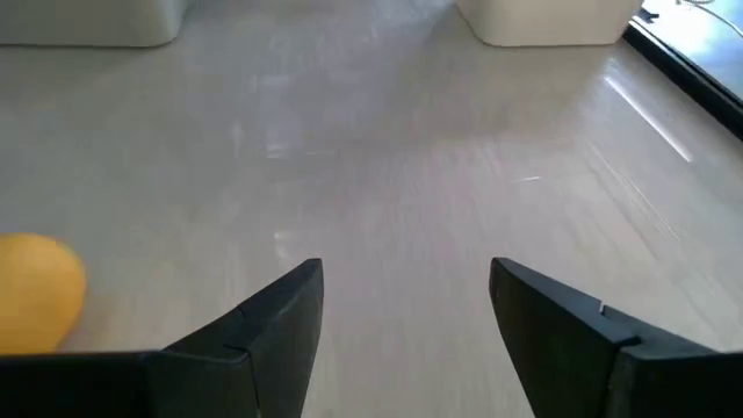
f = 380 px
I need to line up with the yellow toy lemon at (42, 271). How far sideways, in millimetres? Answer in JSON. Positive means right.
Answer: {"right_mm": -166}
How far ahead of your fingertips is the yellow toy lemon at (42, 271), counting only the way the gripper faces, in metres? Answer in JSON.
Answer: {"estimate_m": 0.055}
